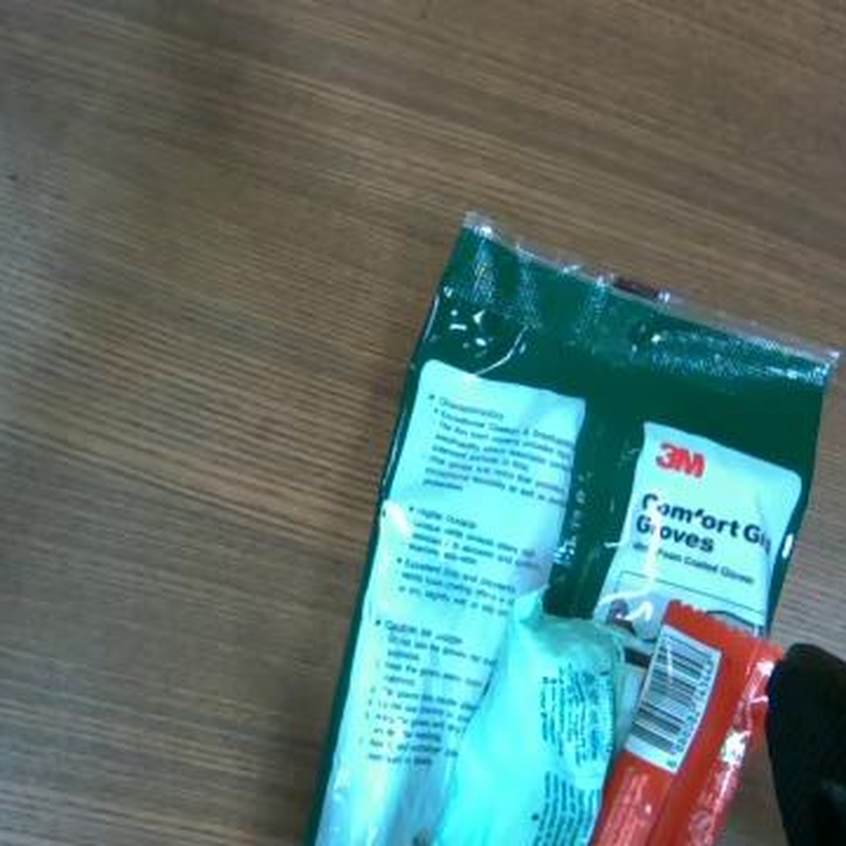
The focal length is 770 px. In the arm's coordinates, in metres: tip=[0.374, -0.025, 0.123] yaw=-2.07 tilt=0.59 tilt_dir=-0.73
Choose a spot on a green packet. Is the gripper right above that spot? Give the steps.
Green packet: pixel (595, 482)
Going straight down, the gripper lands at: (298, 589)
Offset right in the image ≈ 0.087 m
Offset up in the image ≈ 0.033 m
Image right, in the arm's axes = (cos(yaw), sin(yaw)) = (cos(-2.07), sin(-2.07)) = (-0.479, -0.878)
Image up, in the arm's axes = (-sin(yaw), cos(yaw)) = (0.878, -0.479)
Move = offset right * image right + offset up * image up = 0.087 * (-0.479, -0.878) + 0.033 * (0.878, -0.479) = (-0.013, -0.092) m
New position = tip + move = (0.374, -0.025) + (-0.013, -0.092) = (0.361, -0.117) m
Distance to move = sqrt((-0.013)^2 + (-0.092)^2) = 0.093 m
Lined up (within 0.02 m)? 0.093 >= 0.02, so no
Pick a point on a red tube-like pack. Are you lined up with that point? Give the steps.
Red tube-like pack: pixel (701, 717)
Going straight down, the gripper lands at: (298, 589)
Offset right in the image ≈ 0.097 m
Offset up in the image ≈ -0.027 m
Image right, in the arm's axes = (cos(yaw), sin(yaw)) = (cos(-2.07), sin(-2.07)) = (-0.479, -0.878)
Image up, in the arm's axes = (-sin(yaw), cos(yaw)) = (0.878, -0.479)
Move = offset right * image right + offset up * image up = 0.097 * (-0.479, -0.878) + (-0.027) * (0.878, -0.479) = (-0.070, -0.072) m
New position = tip + move = (0.374, -0.025) + (-0.070, -0.072) = (0.304, -0.097) m
Distance to move = sqrt((-0.070)^2 + (-0.072)^2) = 0.100 m
Lined up (within 0.02 m)? 0.100 >= 0.02, so no
